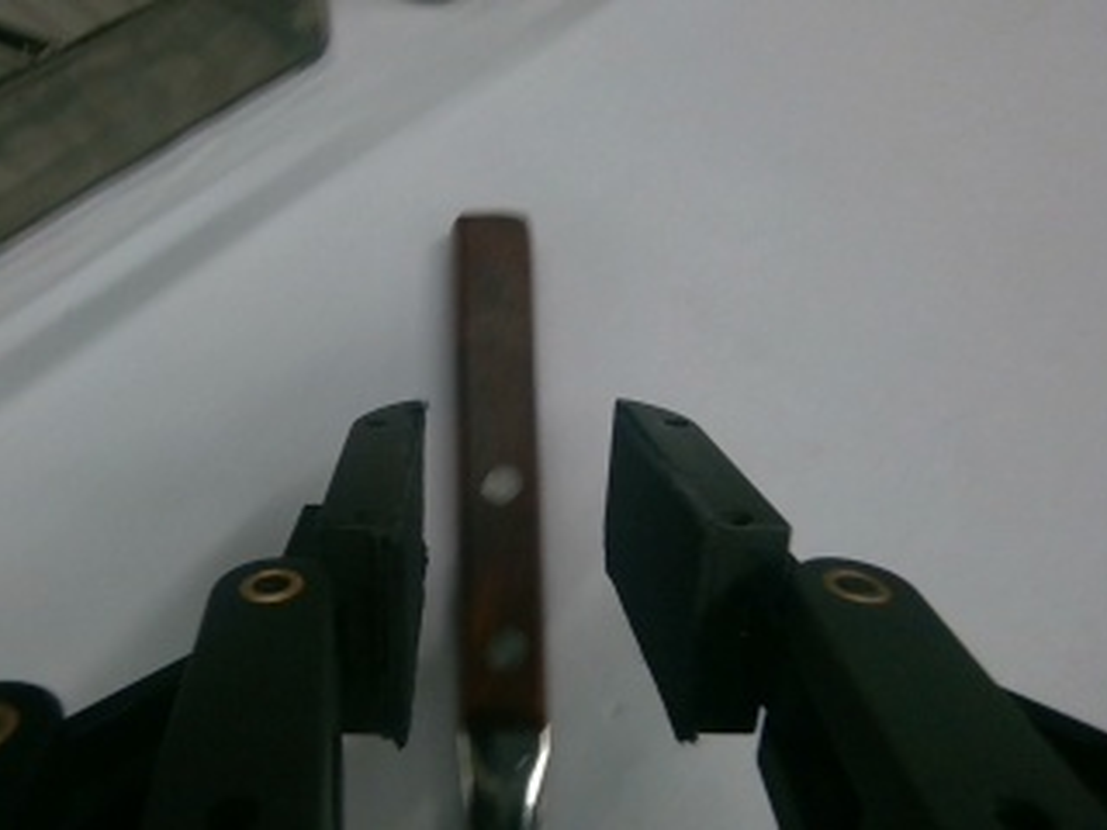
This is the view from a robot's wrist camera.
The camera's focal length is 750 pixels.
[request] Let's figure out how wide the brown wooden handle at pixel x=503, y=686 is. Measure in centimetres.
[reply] 1.3 centimetres
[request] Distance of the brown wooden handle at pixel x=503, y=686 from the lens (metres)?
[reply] 0.112 metres
